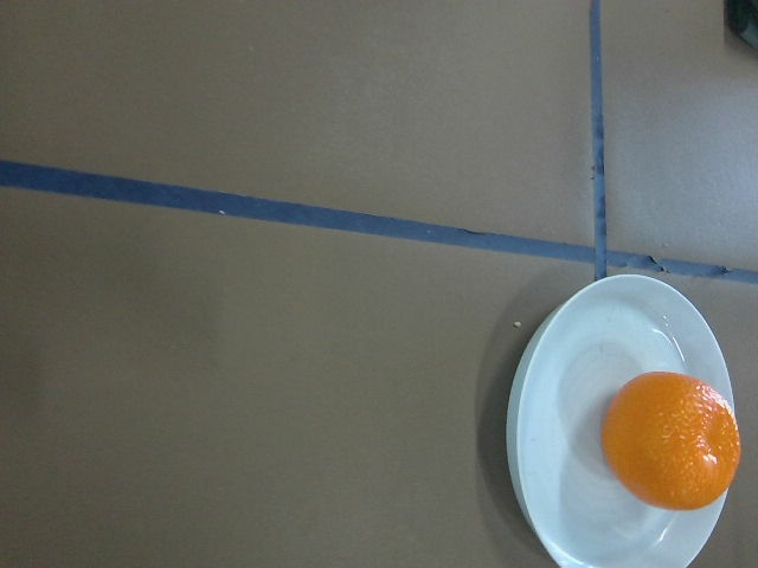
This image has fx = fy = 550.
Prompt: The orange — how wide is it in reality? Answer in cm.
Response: 7.8 cm or so.

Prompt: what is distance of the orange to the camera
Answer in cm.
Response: That's 30.9 cm.

